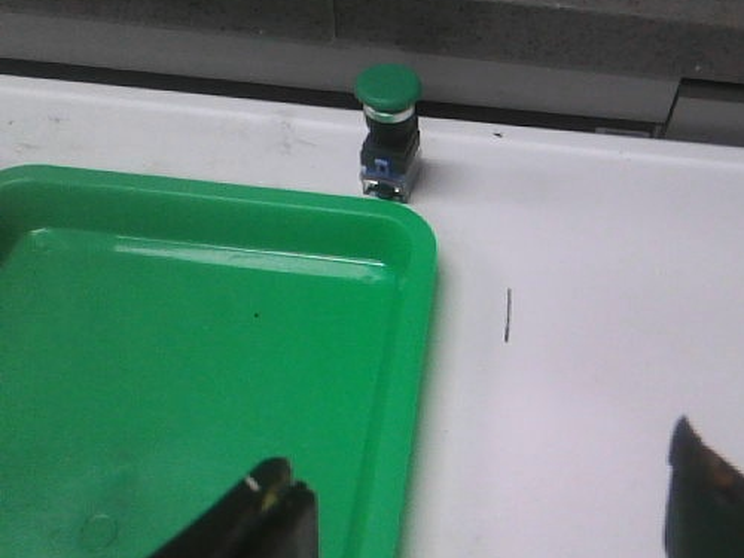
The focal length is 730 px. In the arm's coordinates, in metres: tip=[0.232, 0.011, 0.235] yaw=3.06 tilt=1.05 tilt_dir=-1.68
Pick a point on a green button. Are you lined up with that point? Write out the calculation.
Green button: pixel (389, 88)
Going straight down, the gripper lands: below the picture
Error right in the picture ≈ -0.043 m
Error up in the picture ≈ 0.310 m
Picture right, in the arm's axes = (cos(yaw), sin(yaw)) = (cos(3.06), sin(3.06)) = (-0.997, 0.082)
Picture up, in the arm's axes = (-sin(yaw), cos(yaw)) = (-0.082, -0.997)
Move = error right × picture right + error up × picture up = -0.043 × (-0.997, 0.082) + 0.310 × (-0.082, -0.997) = (0.017, -0.313) m
Goal = tip + move = (0.232, 0.011) + (0.017, -0.313) = (0.249, -0.302) m
Distance to move = √(0.017² + (-0.313)²) = 0.313 m
Lined up (within 0.02 m)? 0.313 ≥ 0.02, so no
